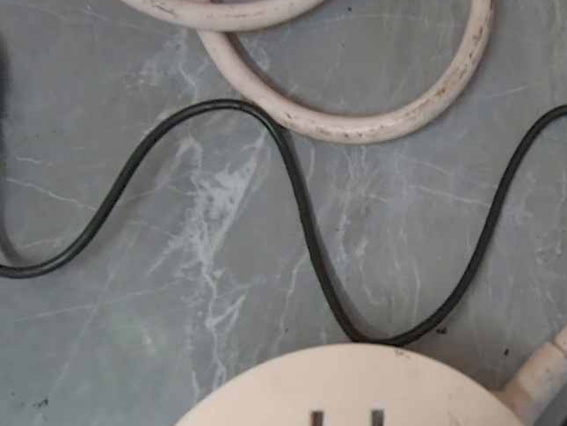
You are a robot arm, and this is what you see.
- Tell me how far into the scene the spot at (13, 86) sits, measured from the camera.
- About 20.9 cm from the camera.
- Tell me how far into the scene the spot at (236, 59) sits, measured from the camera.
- About 18.5 cm from the camera.
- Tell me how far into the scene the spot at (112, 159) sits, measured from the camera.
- About 19.2 cm from the camera.
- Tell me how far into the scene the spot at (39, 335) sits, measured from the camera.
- About 18.2 cm from the camera.
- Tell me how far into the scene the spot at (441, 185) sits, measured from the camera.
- About 16.3 cm from the camera.
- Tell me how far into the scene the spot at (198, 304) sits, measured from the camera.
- About 17.2 cm from the camera.
